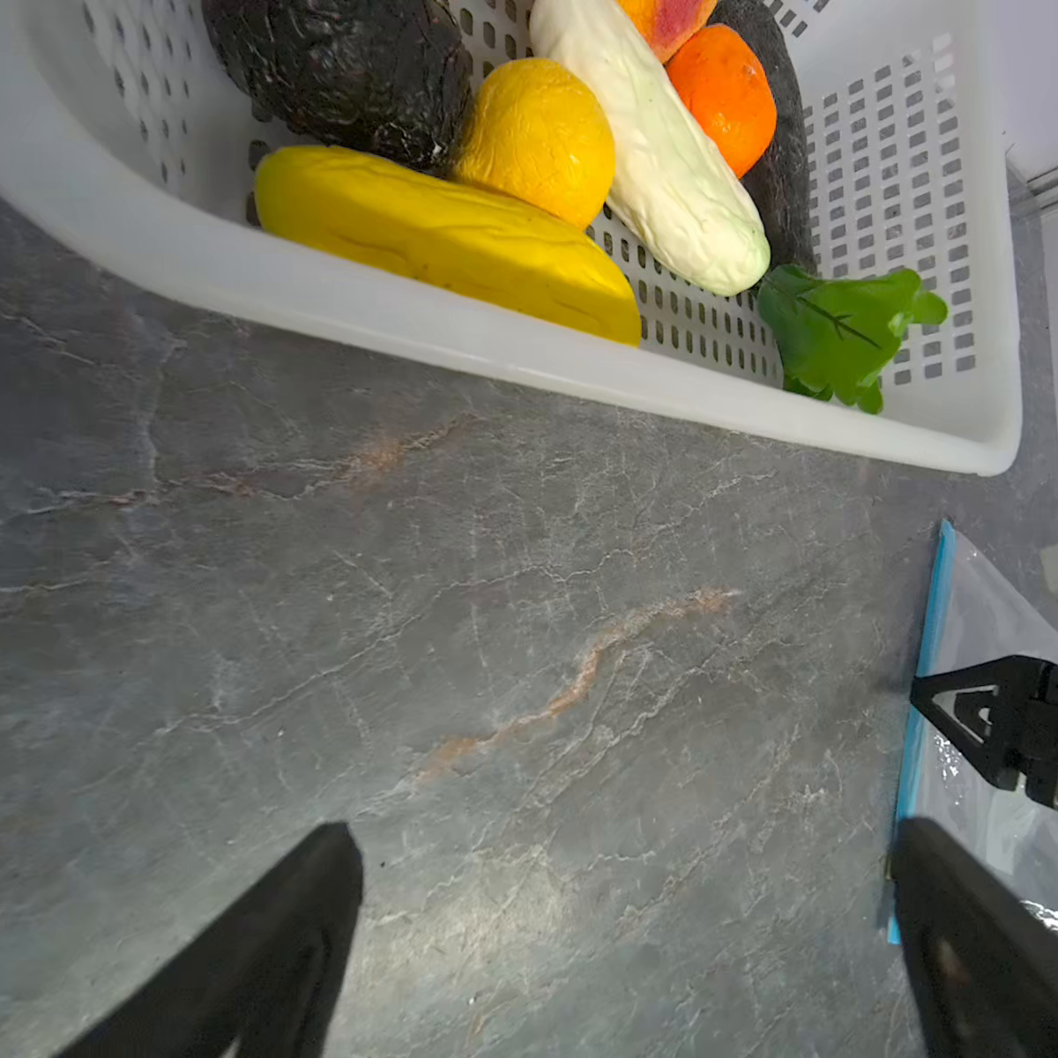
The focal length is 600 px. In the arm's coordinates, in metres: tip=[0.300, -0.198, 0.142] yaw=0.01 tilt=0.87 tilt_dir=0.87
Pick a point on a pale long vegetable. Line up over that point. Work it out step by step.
Pale long vegetable: pixel (676, 196)
Spot straight below the gripper: (366, 742)
Gap right in the picture ≈ 0.091 m
Gap up in the picture ≈ 0.190 m
Picture right, in the arm's axes = (cos(yaw), sin(yaw)) = (cos(0.01), sin(0.01)) = (1.000, 0.010)
Picture up, in the arm's axes = (-sin(yaw), cos(yaw)) = (-0.010, 1.000)
Move = gap right × picture right + gap up × picture up = 0.091 × (1.000, 0.010) + 0.190 × (-0.010, 1.000) = (0.089, 0.191) m
New position = tip + move = (0.300, -0.198) + (0.089, 0.191) = (0.389, -0.007) m
Length of the move = √(0.089² + 0.191²) = 0.211 m
Lined up already (within 0.02 m)? 0.211 ≥ 0.02, so no
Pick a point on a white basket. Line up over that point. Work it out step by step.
White basket: pixel (30, 112)
Spot straight below the gripper: (366, 742)
Gap right in the picture ≈ -0.079 m
Gap up in the picture ≈ 0.098 m
Picture right, in the arm's axes = (cos(yaw), sin(yaw)) = (cos(0.01), sin(0.01)) = (1.000, 0.010)
Picture up, in the arm's axes = (-sin(yaw), cos(yaw)) = (-0.010, 1.000)
Move = gap right × picture right + gap up × picture up = -0.079 × (1.000, 0.010) + 0.098 × (-0.010, 1.000) = (-0.080, 0.097) m
New position = tip + move = (0.300, -0.198) + (-0.080, 0.097) = (0.220, -0.101) m
Length of the move = √((-0.080)² + 0.097²) = 0.126 m
Lined up already (within 0.02 m)? 0.126 ≥ 0.02, so no
